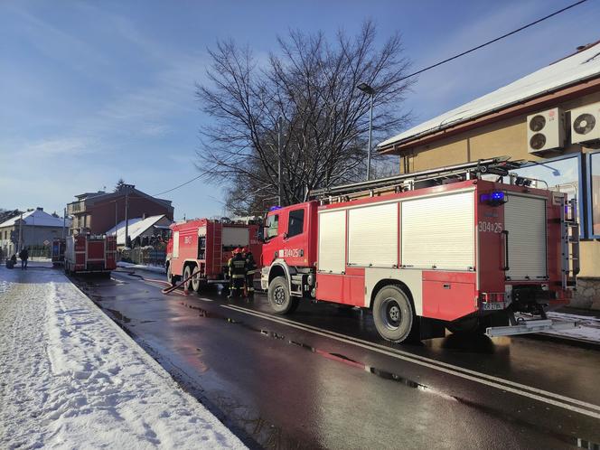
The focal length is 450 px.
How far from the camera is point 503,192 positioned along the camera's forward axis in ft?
21.2

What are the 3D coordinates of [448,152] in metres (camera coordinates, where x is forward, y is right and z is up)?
(14.53, 4.85, 2.37)

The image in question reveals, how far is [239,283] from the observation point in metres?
14.8

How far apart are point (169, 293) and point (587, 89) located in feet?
45.9

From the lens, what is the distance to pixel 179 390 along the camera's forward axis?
480cm

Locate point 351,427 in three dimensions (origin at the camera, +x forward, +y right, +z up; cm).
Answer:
(408, 47, -186)

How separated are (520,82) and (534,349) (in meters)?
11.2

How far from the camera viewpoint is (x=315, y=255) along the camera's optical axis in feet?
33.1

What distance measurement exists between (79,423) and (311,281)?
21.4ft

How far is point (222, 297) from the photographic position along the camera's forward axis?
1469 cm

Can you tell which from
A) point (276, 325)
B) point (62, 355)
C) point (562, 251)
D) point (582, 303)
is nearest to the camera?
point (62, 355)

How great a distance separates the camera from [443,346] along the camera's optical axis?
293 inches

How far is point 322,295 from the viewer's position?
949 centimetres

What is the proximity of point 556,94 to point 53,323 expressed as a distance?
12.4 m

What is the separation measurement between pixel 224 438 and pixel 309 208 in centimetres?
703

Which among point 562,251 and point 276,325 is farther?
point 276,325

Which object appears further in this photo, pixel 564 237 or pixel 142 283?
pixel 142 283

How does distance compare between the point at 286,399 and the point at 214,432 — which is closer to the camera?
the point at 214,432

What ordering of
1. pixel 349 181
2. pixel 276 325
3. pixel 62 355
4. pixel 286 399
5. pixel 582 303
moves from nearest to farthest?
pixel 286 399 < pixel 62 355 < pixel 276 325 < pixel 582 303 < pixel 349 181

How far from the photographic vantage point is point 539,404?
4.68m

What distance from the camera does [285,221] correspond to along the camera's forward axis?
36.5 ft

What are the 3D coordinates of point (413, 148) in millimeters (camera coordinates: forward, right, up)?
(16000, 4075, 2744)

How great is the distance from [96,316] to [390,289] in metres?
6.45
